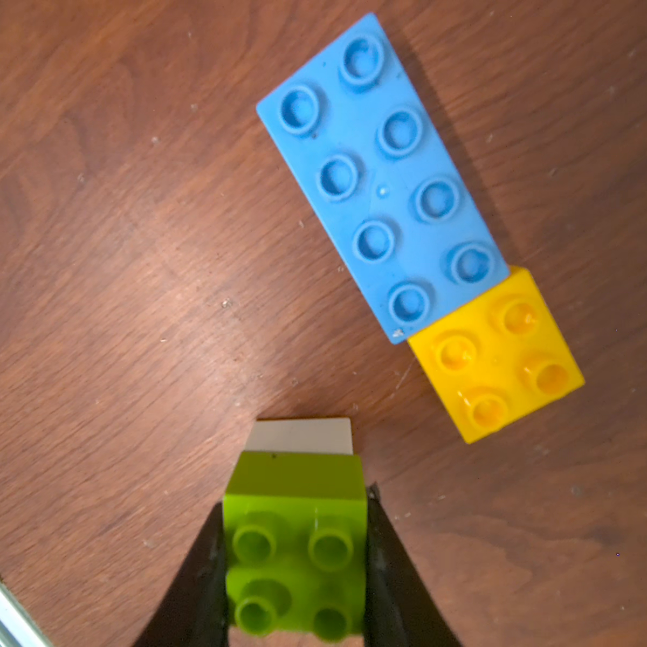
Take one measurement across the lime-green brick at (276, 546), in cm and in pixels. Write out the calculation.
True span ≈ 3.0 cm
Edge pixels: (226, 545), (365, 548)
Apparent span = √((365 − 226)² + (548 − 545)²) = 139 px
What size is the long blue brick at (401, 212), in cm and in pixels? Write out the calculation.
True span ≈ 6.0 cm
Edge pixels: (313, 59), (457, 307)
Apparent span = √((457 − 313)² + (307 − 59)²) = 287 px
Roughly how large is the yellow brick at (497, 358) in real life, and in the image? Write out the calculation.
True span ≈ 3.0 cm
Edge pixels: (467, 304), (528, 414)
Apparent span = √((528 − 467)² + (414 − 304)²) = 126 px
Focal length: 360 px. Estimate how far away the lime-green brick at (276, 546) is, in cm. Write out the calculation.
Distance = focal length × true span / apparent span = 360 × 3.0 / 139 = 7.8 cm
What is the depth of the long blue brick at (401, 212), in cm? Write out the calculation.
Distance = focal length × true span / apparent span = 360 × 6.0 / 287 = 7.5 cm
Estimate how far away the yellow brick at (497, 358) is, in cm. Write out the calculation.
Distance = focal length × true span / apparent span = 360 × 3.0 / 126 = 8.6 cm
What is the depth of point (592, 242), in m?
0.097
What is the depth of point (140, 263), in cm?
11.0
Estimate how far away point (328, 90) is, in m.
0.078
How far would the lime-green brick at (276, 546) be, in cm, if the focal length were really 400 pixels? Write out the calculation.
Distance = focal length × true span / apparent span = 400 × 3.0 / 139 = 8.6 cm
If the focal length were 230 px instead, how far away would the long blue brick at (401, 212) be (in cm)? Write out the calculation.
Distance = focal length × true span / apparent span = 230 × 6.0 / 287 = 4.8 cm
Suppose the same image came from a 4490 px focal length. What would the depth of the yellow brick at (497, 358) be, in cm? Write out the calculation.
Distance = focal length × true span / apparent span = 4490 × 3.0 / 126 = 106.9 cm
